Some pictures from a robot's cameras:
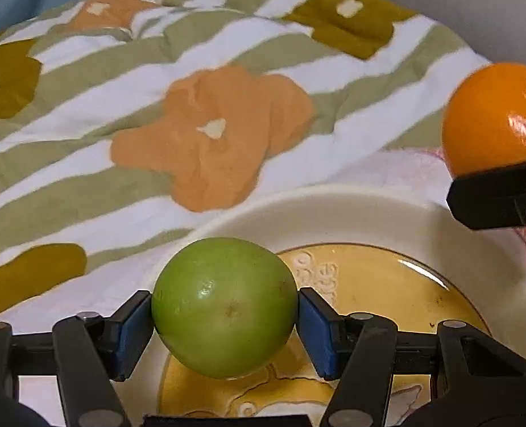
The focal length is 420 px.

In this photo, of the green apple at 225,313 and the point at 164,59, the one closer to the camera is the green apple at 225,313.
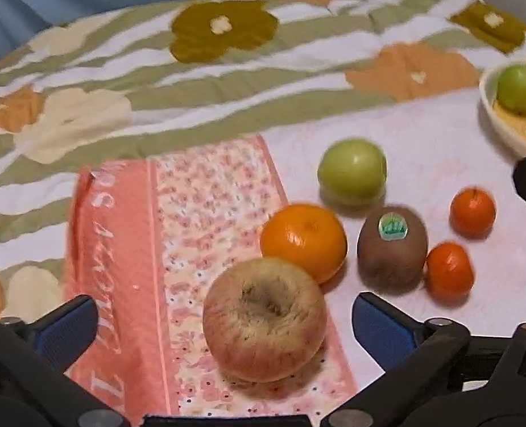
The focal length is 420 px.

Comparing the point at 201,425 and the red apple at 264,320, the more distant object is the red apple at 264,320.
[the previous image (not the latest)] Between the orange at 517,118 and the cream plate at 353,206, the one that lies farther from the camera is the cream plate.
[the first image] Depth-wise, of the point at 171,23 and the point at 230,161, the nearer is the point at 230,161.
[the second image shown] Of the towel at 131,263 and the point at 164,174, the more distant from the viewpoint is the point at 164,174.
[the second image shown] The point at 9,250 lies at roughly 63.1 cm from the camera.
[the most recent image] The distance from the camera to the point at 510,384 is 6.8 cm.
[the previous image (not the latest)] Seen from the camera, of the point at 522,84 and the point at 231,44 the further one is the point at 231,44.
